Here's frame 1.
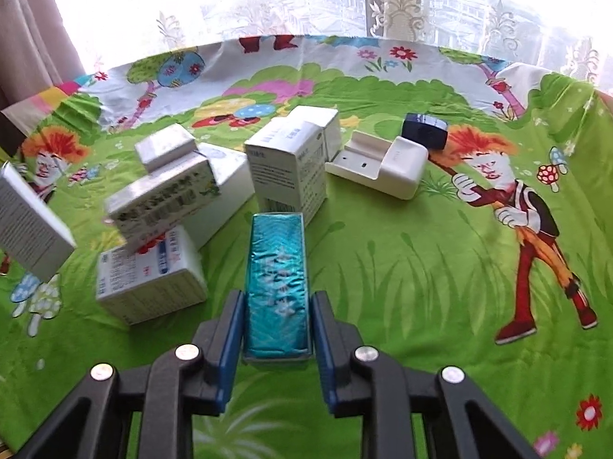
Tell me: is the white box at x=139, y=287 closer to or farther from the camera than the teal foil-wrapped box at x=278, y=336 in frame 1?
farther
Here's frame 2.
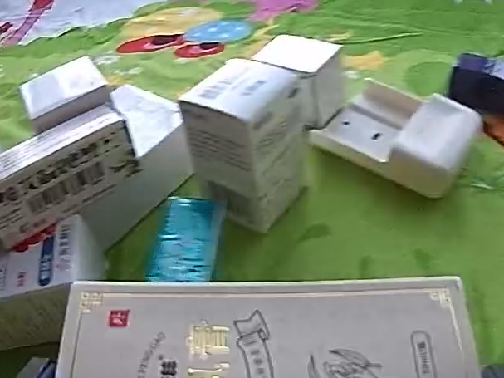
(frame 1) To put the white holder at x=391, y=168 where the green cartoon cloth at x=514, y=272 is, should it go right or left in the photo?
right
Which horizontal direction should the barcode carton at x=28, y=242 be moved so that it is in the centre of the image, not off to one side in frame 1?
right
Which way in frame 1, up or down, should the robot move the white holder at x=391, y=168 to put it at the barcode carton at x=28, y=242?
down
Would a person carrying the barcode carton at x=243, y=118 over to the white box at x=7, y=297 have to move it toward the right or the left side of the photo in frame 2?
left
